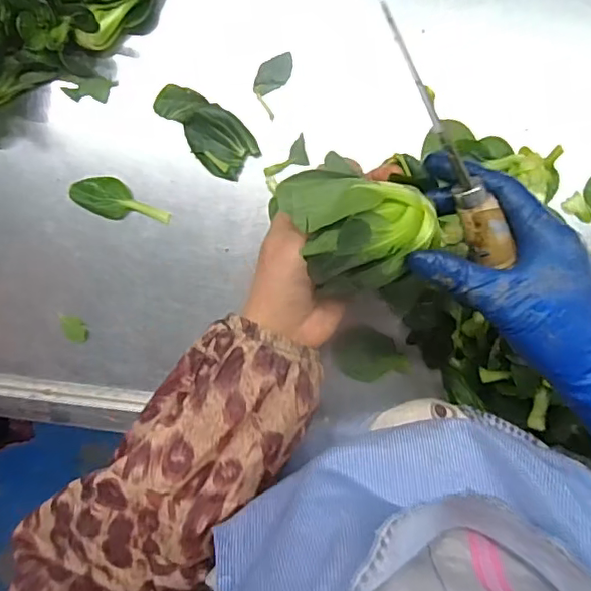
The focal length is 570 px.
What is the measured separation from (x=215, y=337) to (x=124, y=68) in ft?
0.93

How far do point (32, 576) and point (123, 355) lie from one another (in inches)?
7.44

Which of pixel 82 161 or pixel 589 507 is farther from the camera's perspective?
pixel 82 161

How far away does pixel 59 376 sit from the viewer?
0.48m

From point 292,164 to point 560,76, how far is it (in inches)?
8.50

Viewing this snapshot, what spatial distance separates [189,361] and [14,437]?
21.97 inches

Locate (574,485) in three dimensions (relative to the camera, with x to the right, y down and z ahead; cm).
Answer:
(12.6, 8.4, 27.6)

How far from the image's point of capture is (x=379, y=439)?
31.6 cm

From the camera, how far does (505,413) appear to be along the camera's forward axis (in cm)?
43.1

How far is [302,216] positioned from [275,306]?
0.180 ft

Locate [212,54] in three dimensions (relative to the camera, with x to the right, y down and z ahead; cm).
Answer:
(-7.7, -22.3, 49.3)

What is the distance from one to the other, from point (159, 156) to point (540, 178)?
1.000 ft

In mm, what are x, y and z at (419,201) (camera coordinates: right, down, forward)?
(66, -52, 303)

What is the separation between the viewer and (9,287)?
0.49 meters

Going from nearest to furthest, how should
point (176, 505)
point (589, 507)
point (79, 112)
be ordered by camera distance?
point (589, 507)
point (176, 505)
point (79, 112)

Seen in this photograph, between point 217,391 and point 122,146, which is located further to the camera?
point 122,146

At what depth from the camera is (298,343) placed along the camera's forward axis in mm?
338

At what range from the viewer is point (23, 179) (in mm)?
480

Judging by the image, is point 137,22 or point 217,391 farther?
point 137,22

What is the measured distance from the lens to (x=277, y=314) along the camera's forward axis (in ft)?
1.07

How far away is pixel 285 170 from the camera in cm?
45.0

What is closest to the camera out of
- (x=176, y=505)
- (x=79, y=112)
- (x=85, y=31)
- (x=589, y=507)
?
(x=589, y=507)

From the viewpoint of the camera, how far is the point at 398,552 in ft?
0.76
